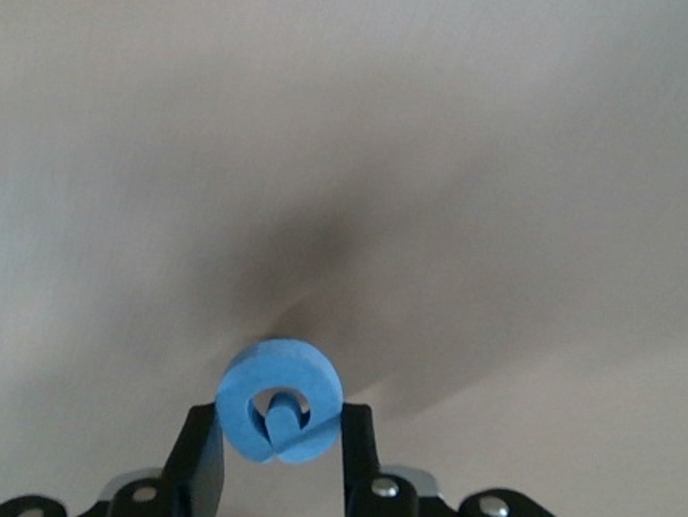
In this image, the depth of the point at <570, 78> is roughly 15 centimeters.
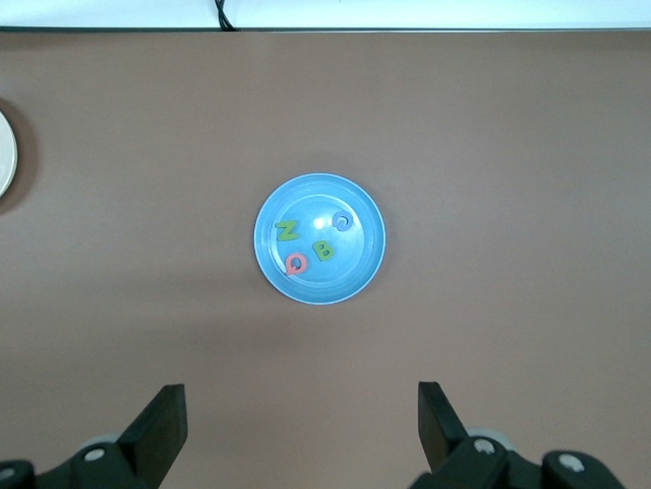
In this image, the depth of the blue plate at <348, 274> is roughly 61 centimeters.
